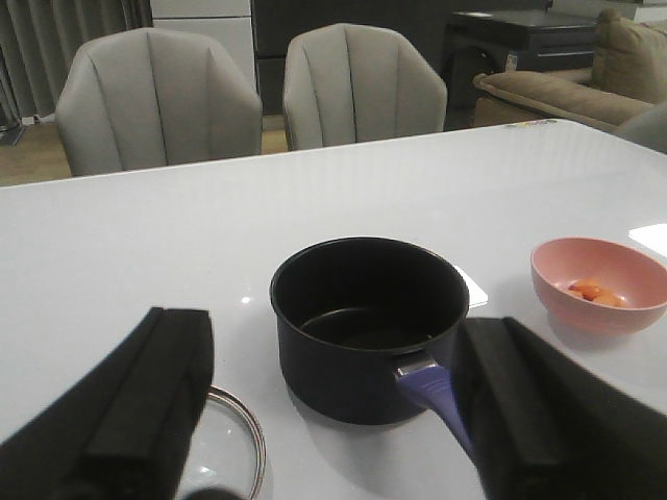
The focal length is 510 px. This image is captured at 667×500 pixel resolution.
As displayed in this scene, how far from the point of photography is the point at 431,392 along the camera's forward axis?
12.91 inches

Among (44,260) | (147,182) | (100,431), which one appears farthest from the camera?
(147,182)

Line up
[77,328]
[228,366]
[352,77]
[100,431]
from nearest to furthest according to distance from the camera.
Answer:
[100,431] → [228,366] → [77,328] → [352,77]

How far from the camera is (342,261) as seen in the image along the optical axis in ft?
1.678

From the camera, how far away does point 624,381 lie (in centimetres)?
46.3

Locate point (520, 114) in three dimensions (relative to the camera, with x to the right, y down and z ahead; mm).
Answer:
(648, -393, 1791)

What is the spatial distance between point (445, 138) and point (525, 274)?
0.512 metres

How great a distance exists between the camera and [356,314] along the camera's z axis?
536 millimetres

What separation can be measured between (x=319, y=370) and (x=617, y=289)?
1.142 ft

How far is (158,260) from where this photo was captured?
0.641 meters

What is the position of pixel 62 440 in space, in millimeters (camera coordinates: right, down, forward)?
(-38, 30, 72)

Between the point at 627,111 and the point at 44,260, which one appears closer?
the point at 44,260

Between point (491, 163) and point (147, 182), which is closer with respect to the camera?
point (147, 182)

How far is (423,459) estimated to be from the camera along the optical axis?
39.1 cm

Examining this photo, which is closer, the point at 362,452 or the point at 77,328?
the point at 362,452

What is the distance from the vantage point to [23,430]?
73mm

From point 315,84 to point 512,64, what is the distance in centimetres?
102.2

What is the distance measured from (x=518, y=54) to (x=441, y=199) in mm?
1478

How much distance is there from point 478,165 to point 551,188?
0.455 feet

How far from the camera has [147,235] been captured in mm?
696

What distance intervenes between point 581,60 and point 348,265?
1.980 m

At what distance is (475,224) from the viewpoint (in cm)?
73.0

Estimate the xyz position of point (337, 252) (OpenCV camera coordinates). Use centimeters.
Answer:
(0.3, 2.6, 50.7)
